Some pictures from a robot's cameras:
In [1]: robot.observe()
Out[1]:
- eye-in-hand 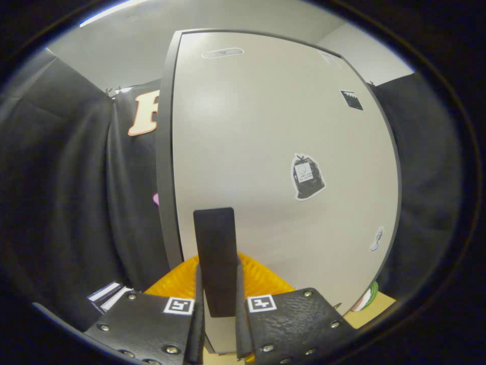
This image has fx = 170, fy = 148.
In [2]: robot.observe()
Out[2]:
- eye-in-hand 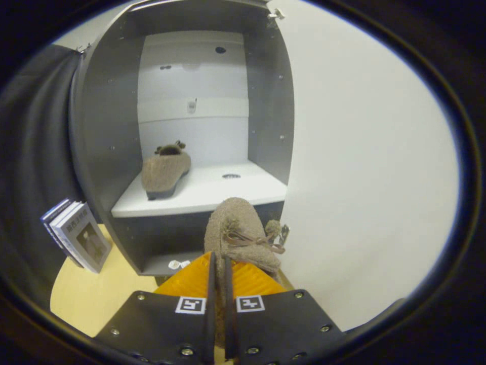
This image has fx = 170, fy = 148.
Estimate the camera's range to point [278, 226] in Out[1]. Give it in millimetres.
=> 157 millimetres.
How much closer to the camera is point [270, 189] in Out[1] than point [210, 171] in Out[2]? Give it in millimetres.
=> 267 millimetres.
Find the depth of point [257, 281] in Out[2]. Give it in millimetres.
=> 90 millimetres.
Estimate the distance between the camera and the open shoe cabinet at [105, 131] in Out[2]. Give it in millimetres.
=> 199 millimetres.
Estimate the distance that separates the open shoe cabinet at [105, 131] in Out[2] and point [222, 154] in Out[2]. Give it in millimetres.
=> 363 millimetres.
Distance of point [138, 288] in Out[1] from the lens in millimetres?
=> 517 millimetres.
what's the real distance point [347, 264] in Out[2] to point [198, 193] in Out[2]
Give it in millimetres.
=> 281 millimetres.
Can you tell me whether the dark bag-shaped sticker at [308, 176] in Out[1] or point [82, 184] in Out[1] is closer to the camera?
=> The dark bag-shaped sticker at [308, 176] in Out[1].
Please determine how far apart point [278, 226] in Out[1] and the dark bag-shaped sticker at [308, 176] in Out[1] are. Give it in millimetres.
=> 66 millimetres.
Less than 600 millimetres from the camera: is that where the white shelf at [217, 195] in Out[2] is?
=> Yes.
